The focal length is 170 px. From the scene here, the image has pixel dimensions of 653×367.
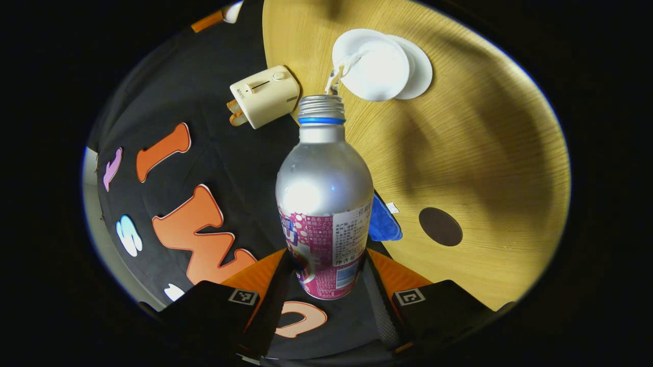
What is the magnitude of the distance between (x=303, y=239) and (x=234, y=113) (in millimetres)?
346

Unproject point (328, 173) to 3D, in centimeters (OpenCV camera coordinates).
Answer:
(0.1, -0.7, 7.8)

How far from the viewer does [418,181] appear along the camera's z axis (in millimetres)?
194

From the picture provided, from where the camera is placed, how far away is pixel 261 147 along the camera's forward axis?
0.38m

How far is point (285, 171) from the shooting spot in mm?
85

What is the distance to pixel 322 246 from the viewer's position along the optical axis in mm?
88

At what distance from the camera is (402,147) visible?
0.609 ft

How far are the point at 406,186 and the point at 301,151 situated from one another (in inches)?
7.55

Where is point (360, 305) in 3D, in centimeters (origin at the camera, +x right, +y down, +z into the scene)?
(10.4, 41.0, 36.3)

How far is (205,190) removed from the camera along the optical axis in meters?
0.31

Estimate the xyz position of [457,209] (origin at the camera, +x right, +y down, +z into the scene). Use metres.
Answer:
(0.159, 0.031, 0.148)

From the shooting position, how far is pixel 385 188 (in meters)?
0.28

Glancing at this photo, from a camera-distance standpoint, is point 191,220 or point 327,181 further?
point 191,220

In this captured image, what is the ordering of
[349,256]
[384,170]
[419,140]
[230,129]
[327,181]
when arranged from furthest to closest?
[230,129]
[384,170]
[419,140]
[349,256]
[327,181]

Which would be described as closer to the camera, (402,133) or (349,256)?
(349,256)

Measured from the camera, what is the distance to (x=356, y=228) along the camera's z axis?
0.09 m

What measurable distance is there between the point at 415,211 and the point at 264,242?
0.31m

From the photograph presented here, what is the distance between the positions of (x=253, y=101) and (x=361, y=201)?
28.1 centimetres

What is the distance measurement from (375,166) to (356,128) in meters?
0.08

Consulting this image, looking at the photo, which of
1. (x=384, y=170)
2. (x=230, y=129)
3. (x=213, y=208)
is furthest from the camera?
(x=230, y=129)

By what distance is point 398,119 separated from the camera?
162 mm

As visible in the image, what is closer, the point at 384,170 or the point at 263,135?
the point at 384,170

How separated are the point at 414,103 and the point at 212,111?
53.1 cm
